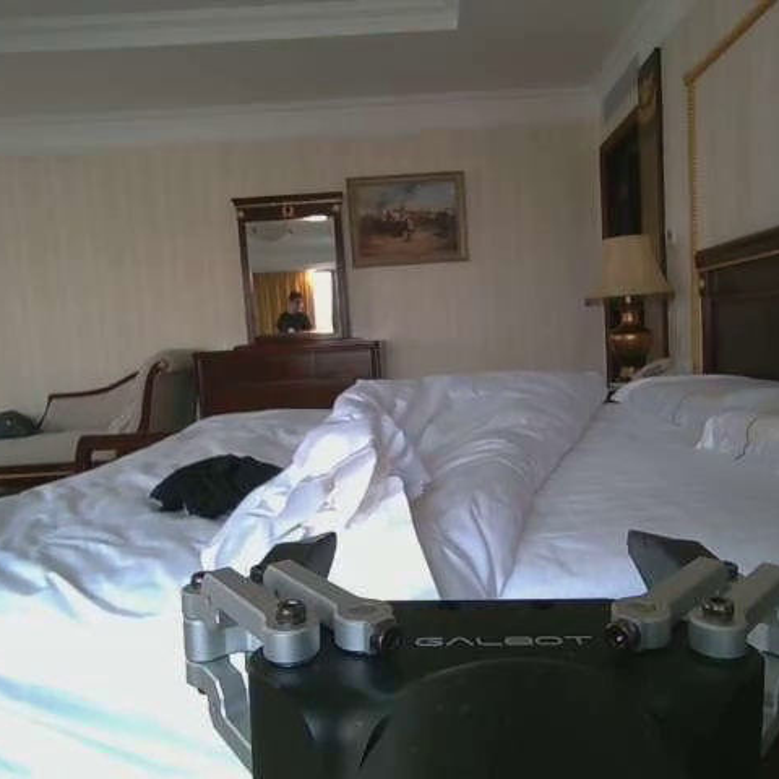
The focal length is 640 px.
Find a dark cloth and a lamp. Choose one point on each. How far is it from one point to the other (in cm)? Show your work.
Dark cloth: pixel (206, 487), depth ~ 116.0 cm
Lamp: pixel (632, 275), depth ~ 309.0 cm
Gap in the image plane ~ 152.7 cm
Depth gap = 309.0 - 116.0 = 193.0 cm
Distance = sqrt(gap in the image plane**2 + depth gap**2) = sqrt(152.7**2 + 193.0**2) = 246.1 cm
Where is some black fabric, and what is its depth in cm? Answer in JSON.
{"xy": [0, 426], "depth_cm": 415.1}
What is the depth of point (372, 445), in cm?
77.4
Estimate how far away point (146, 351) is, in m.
4.448
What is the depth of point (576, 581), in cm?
91.8
